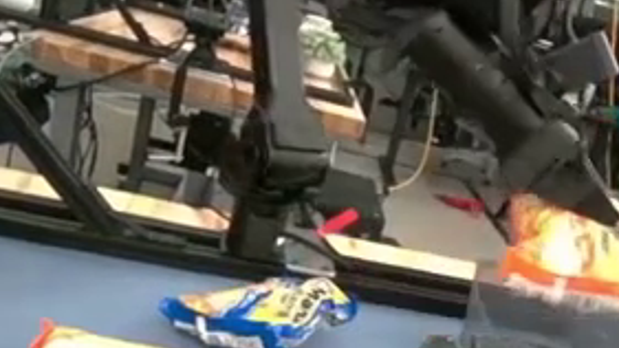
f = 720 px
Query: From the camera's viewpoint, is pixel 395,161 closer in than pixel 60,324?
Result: nope
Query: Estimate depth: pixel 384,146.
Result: Depth: 394.1 cm.
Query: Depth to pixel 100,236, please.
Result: That's 70.4 cm.
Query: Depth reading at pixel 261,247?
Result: Its depth is about 71.8 cm.
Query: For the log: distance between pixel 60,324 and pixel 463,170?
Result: The distance is about 394.1 cm.
